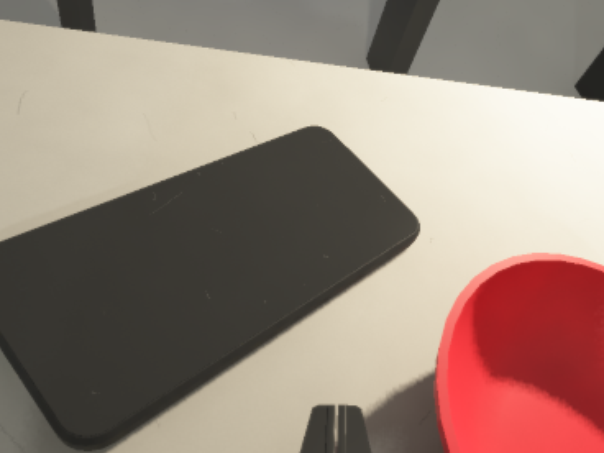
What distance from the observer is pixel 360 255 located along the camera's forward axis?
18.0 centimetres

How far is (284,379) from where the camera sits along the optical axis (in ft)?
0.503

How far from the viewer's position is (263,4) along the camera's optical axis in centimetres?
196.3

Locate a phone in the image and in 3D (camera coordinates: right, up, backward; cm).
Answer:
[181,278], at (-3.7, -1.7, -15.9)

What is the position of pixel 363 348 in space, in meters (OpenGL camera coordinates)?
(0.021, -0.042, -0.166)

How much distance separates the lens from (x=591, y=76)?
6.865 feet

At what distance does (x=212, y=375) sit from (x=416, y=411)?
0.066 metres

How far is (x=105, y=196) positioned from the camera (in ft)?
0.599

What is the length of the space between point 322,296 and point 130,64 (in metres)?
0.135

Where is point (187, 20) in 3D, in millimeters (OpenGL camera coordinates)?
(-370, 679, -1785)

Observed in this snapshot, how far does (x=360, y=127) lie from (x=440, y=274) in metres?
0.084

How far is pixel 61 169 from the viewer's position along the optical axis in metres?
0.186

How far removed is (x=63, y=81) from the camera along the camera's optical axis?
0.697 ft

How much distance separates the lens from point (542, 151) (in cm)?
26.2
